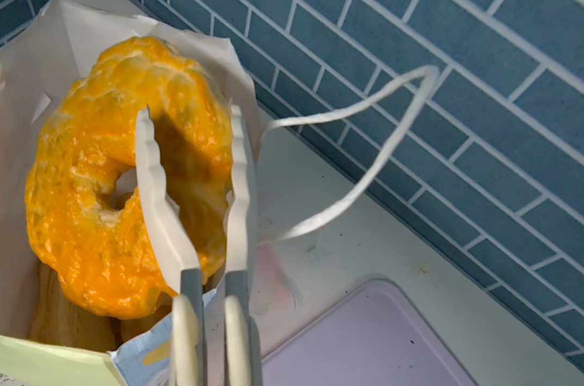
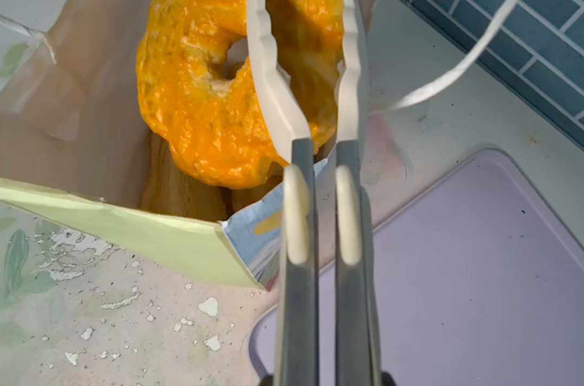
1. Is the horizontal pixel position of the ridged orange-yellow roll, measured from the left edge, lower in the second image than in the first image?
no
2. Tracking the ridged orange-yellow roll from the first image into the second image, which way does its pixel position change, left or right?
right
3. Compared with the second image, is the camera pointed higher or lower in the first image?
higher
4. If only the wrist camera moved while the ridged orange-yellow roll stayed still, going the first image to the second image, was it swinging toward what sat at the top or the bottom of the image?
the bottom
